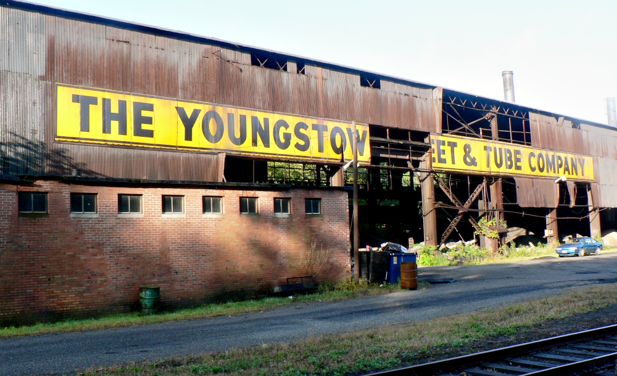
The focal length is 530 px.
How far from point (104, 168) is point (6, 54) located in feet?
16.2

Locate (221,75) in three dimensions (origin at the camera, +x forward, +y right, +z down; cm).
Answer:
(2306, -379, -493)

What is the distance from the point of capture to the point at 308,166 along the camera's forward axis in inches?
1606

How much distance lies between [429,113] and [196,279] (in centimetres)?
1916

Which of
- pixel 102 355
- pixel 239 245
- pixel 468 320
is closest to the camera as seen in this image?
pixel 102 355

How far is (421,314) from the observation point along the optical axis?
14570 millimetres

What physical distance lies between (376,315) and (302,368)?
6883 millimetres

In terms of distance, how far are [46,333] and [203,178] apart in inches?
376

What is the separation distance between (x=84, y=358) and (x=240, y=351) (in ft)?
9.66

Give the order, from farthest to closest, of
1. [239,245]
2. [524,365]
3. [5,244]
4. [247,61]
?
[247,61]
[239,245]
[5,244]
[524,365]

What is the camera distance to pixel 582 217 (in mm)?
43031

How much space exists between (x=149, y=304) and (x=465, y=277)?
15279 millimetres

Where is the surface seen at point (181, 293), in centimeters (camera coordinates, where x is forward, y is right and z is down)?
(1767, -427, 353)

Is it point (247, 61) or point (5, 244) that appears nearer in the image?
point (5, 244)

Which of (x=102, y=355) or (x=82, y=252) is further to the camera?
(x=82, y=252)

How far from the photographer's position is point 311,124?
25578 mm

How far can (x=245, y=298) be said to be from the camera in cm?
1914

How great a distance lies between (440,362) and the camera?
7754 millimetres

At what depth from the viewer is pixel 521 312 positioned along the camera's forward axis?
13453 millimetres

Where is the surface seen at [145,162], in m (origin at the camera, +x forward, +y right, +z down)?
(20.22, -6.26, -0.98)

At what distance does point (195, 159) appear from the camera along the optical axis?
21484 millimetres

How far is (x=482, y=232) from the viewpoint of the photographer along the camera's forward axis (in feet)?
123

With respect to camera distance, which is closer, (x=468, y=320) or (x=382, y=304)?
(x=468, y=320)
